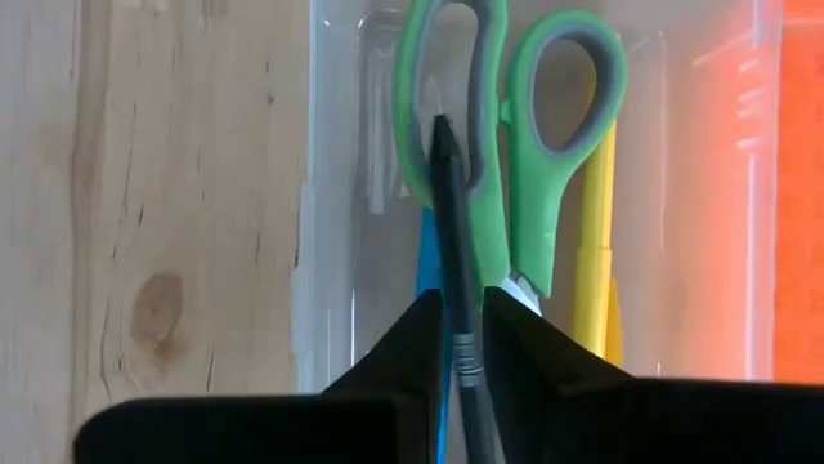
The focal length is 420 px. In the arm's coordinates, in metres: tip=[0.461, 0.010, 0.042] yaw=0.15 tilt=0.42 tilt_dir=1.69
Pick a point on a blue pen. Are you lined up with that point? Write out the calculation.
Blue pen: pixel (431, 258)
Spot straight below the gripper: (459, 303)
Gap right in the image ≈ -0.007 m
Gap up in the image ≈ 0.012 m
Image right, in the arm's axes = (cos(yaw), sin(yaw)) = (cos(0.15), sin(0.15)) = (0.989, 0.149)
Image up, in the arm's axes = (-sin(yaw), cos(yaw)) = (-0.149, 0.989)
Move = gap right × image right + gap up × image up = -0.007 × (0.989, 0.149) + 0.012 × (-0.149, 0.989) = (-0.009, 0.011) m
New position = tip + move = (0.461, 0.010) + (-0.009, 0.011) = (0.452, 0.021) m
Length of the move = √((-0.009)² + 0.011²) = 0.014 m
Lined up (within 0.02 m)? 0.014 < 0.02, so yes
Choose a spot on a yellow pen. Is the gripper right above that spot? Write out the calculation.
Yellow pen: pixel (592, 258)
Spot straight below the gripper: (459, 303)
Gap right in the image ≈ 0.047 m
Gap up in the image ≈ 0.012 m
Image right, in the arm's axes = (cos(yaw), sin(yaw)) = (cos(0.15), sin(0.15)) = (0.989, 0.149)
Image up, in the arm's axes = (-sin(yaw), cos(yaw)) = (-0.149, 0.989)
Move = gap right × image right + gap up × image up = 0.047 × (0.989, 0.149) + 0.012 × (-0.149, 0.989) = (0.045, 0.019) m
New position = tip + move = (0.461, 0.010) + (0.045, 0.019) = (0.506, 0.029) m
Length of the move = √(0.045² + 0.019²) = 0.049 m
Lined up (within 0.02 m)? 0.049 ≥ 0.02, so no
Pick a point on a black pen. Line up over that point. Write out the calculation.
Black pen: pixel (449, 221)
Spot straight below the gripper: (459, 303)
Gap right in the image ≈ -0.003 m
Gap up in the image ≈ 0.022 m
Image right, in the arm's axes = (cos(yaw), sin(yaw)) = (cos(0.15), sin(0.15)) = (0.989, 0.149)
Image up, in the arm's axes = (-sin(yaw), cos(yaw)) = (-0.149, 0.989)
Move = gap right × image right + gap up × image up = -0.003 × (0.989, 0.149) + 0.022 × (-0.149, 0.989) = (-0.006, 0.021) m
New position = tip + move = (0.461, 0.010) + (-0.006, 0.021) = (0.455, 0.031) m
Length of the move = √((-0.006)² + 0.021²) = 0.022 m
Lined up to begin with (within 0.02 m)? 0.022 ≥ 0.02, so no
